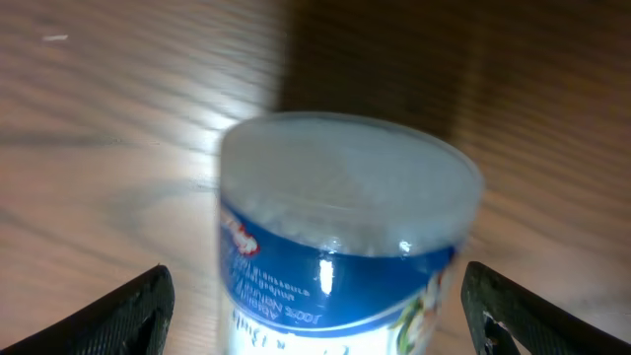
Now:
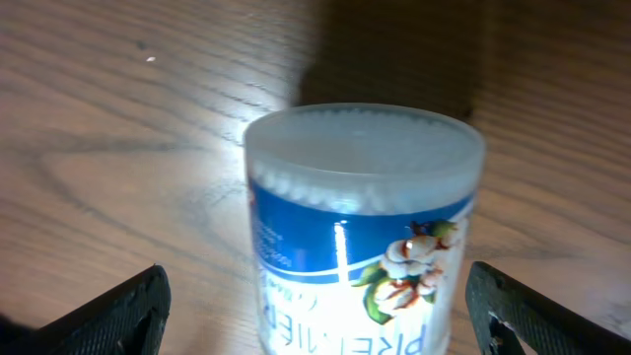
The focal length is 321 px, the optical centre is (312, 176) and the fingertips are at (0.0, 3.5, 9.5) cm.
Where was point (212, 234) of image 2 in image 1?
[146, 238]
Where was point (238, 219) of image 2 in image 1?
[176, 221]
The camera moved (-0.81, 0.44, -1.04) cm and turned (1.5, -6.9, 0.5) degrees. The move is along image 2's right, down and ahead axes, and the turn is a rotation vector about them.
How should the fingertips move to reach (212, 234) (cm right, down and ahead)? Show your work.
Match in image 1: (146, 238)
Lens distortion: small
With the camera's turn undone = (146, 238) rotated by (-1.5, 6.9, -0.5) degrees = (192, 245)
Shift in x = 192 − 212 = -20 px
Pixels from centre = 192 − 312 = -120 px
Depth = (focal length × move right − pixels from centre × move ahead) / shift = (321 × (-0.81) − (-120) × (-1.04)) / (-20) = (-260.01 − 124.8) / (-20) = -384.81 / (-20) = 19.2 cm
Right of the camera = (x − centre x) × depth / focal length = (212 − 312) × 19.2 / 321 = -6.0 cm
Down from the camera = (y − centre y) × depth / focal length = (234 − 176) × 19.2 / 321 = 3.5 cm
From the fingertips = (right, down, depth) − fingertips = (-6.0, 3.5, 19.2) − (0.0, 3.5, 9.5) = (-6.0, 0.0, 9.7) cm
Would closing now pinch that exact spot? no
